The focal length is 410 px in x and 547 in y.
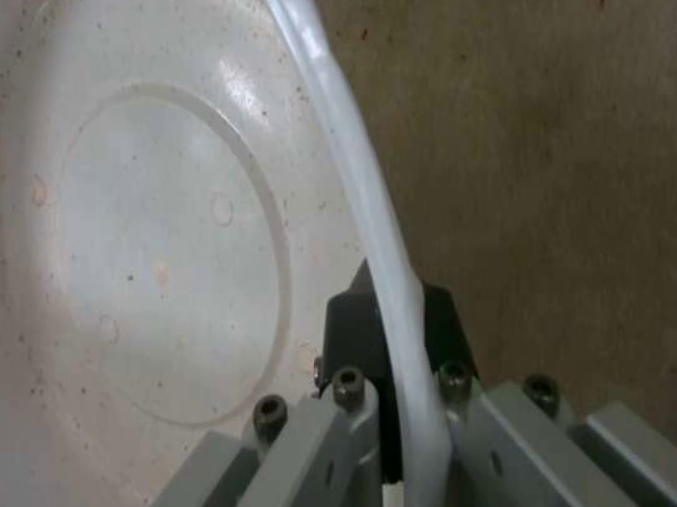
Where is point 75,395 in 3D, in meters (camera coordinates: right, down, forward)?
(-0.122, 0.050, 0.193)

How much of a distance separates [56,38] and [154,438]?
0.432 feet

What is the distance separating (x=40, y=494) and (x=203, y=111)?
148 millimetres

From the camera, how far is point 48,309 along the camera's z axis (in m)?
0.187

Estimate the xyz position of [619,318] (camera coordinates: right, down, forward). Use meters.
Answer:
(0.476, 0.082, 0.670)

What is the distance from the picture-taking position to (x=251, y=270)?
16.3cm

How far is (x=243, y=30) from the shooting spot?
0.143m

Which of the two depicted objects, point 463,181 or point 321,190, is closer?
point 321,190

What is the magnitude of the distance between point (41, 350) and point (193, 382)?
7.5cm

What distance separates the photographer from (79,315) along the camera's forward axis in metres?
0.186

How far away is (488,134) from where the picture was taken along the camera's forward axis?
2.185 ft

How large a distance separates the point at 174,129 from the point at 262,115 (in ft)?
0.120

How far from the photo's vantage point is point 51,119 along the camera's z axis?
168mm

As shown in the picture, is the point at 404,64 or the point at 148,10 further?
the point at 404,64

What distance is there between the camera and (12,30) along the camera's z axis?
0.157 m

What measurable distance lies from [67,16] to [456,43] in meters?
0.605

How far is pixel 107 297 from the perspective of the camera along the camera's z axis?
0.181 meters

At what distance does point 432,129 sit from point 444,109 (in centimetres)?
3.3

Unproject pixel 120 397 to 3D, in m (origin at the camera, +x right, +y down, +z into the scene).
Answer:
(-0.099, 0.050, 0.190)

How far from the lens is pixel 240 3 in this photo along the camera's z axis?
0.141 m

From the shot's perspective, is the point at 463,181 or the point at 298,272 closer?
the point at 298,272
